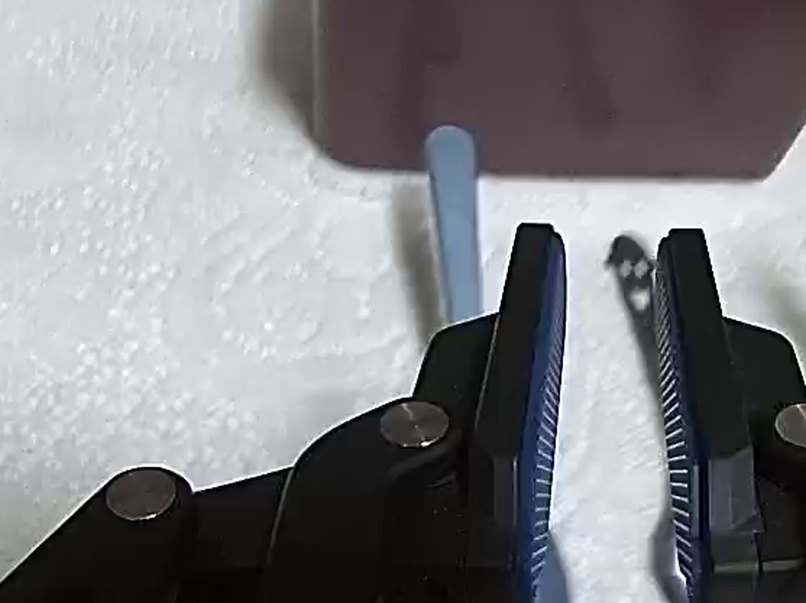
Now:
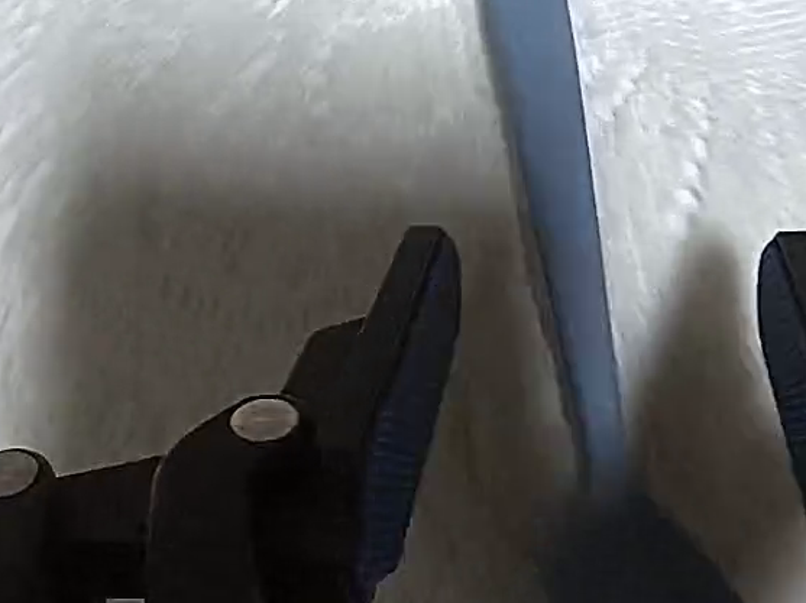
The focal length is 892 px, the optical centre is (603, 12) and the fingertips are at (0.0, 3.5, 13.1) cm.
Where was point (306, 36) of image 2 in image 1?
[311, 219]
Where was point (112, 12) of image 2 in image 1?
[195, 194]
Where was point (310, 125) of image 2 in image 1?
[312, 263]
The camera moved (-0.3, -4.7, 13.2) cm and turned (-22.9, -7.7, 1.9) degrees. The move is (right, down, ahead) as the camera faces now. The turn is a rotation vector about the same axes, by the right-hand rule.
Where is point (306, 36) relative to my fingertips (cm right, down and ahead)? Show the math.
Match in image 1: (311, 219)
Lens distortion: too large to triangulate
Estimated depth: about 15.1 cm
Right of the camera: about -5.2 cm
Down from the camera: about 0.4 cm
Offset = (right, down, depth) - fingertips = (-5.2, 0.4, 15.1) - (0.0, 3.5, 13.1) = (-5.2, -3.1, 2.0) cm
Would the fingertips close on that exact spot? no
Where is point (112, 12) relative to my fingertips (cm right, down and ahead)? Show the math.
Match in image 1: (195, 194)
Lens distortion: large, but it mostly cancels out here
Corrected for the turn = (195, 194) rotated by (22.9, 7.7, -1.9) degrees = (334, -157)
Disparity in x = 334 - 112 = 222 px
Pixels from centre = 334 - 603 = -269 px
Depth = (focal length * move right - pixels from centre * move ahead) / disparity = (892 * (-0.3) - (-269) * 13.2) / 222 = (-267.6 - (-3550.8)) / 222 = 3283.2 / 222 = 14.8 cm
Right of the camera: about -9.1 cm
Down from the camera: about 0.0 cm
Offset = (right, down, depth) - fingertips = (-9.1, 0.0, 14.8) - (0.0, 3.5, 13.1) = (-9.1, -3.5, 1.7) cm
Would the fingertips close on that exact spot? no
